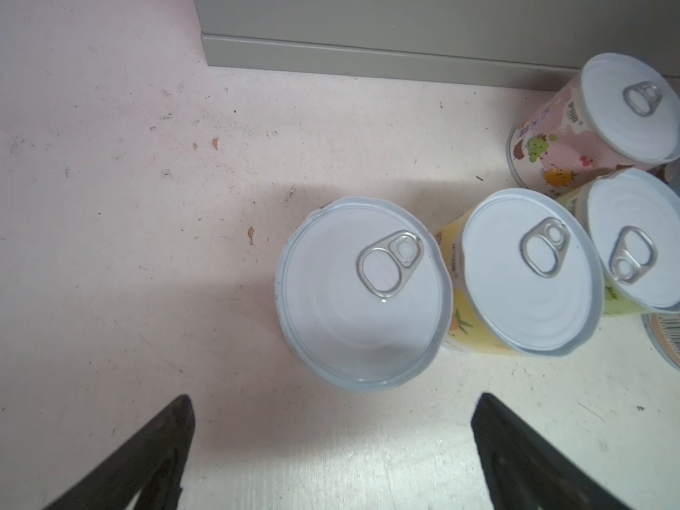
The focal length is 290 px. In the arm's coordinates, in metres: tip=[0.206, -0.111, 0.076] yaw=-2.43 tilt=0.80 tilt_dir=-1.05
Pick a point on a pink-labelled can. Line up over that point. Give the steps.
Pink-labelled can: pixel (614, 123)
Where the gripper would land: (305, 388)
Gap right in the picture ≈ 0.174 m
Gap up in the picture ≈ 0.139 m
Picture right, in the arm's axes = (cos(yaw), sin(yaw)) = (cos(-2.43), sin(-2.43)) = (-0.757, -0.653)
Picture up, in the arm's axes = (-sin(yaw), cos(yaw)) = (0.653, -0.757)
Move = gap right × picture right + gap up × picture up = 0.174 × (-0.757, -0.653) + 0.139 × (0.653, -0.757) = (-0.041, -0.219) m
Goal = tip + move = (0.206, -0.111) + (-0.041, -0.219) = (0.165, -0.330) m
Length of the move = √((-0.041)² + (-0.219)²) = 0.223 m
Lined up already (within 0.02 m)? 0.223 ≥ 0.02, so no
